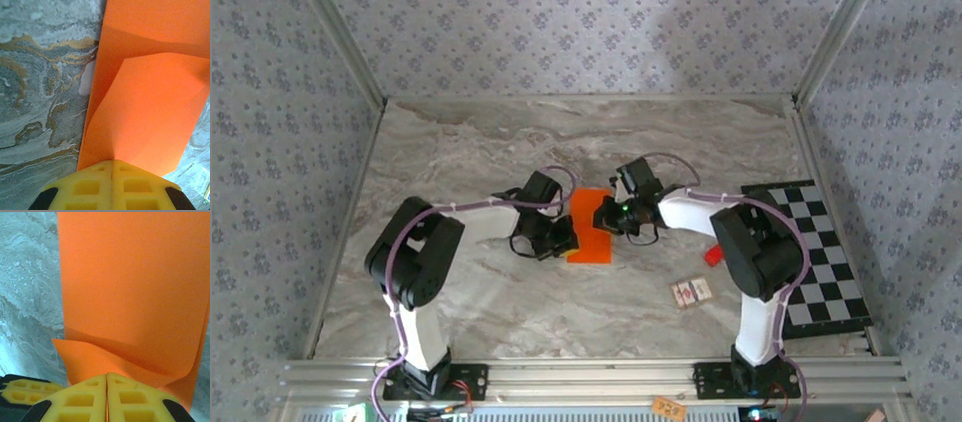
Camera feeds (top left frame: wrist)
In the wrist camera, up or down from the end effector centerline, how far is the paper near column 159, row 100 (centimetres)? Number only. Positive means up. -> 3.8
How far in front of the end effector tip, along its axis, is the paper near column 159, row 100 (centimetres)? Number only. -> 0.8
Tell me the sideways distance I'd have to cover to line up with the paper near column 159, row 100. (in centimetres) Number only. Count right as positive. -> 2.3
